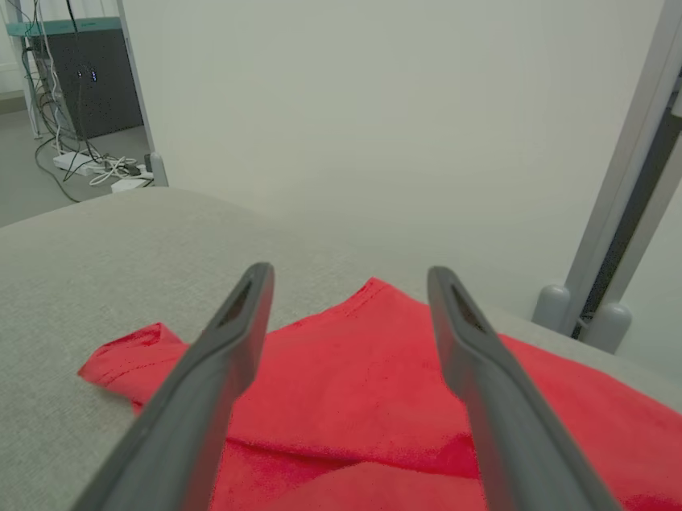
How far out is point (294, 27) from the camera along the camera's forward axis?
25.17 inches

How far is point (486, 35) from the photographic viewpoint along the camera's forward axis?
482 mm

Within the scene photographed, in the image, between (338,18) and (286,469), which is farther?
(338,18)

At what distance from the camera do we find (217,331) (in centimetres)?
8.4

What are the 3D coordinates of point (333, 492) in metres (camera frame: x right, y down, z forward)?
(-0.003, 0.105, 0.175)

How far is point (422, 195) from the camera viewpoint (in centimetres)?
63.5

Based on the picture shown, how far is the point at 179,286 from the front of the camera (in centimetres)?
34.8

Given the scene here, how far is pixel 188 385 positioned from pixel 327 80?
651 millimetres

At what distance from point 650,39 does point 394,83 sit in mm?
311

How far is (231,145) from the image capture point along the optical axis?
0.866m

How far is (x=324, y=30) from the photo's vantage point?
1.999ft

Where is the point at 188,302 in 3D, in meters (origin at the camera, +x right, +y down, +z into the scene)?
(-0.125, 0.038, 0.329)

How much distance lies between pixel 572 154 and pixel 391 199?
0.281 metres

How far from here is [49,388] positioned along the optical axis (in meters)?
0.250

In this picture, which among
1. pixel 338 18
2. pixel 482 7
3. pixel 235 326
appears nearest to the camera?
pixel 235 326

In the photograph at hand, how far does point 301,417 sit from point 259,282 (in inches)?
6.03

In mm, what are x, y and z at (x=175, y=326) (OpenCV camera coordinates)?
(-124, 53, 301)

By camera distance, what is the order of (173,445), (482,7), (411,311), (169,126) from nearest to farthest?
(173,445), (411,311), (482,7), (169,126)

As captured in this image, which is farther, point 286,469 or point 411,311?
point 411,311

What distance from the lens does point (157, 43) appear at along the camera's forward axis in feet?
2.793

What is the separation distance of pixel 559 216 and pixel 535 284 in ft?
0.376

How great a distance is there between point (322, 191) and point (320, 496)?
2.079 feet

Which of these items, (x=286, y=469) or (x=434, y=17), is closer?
(x=286, y=469)
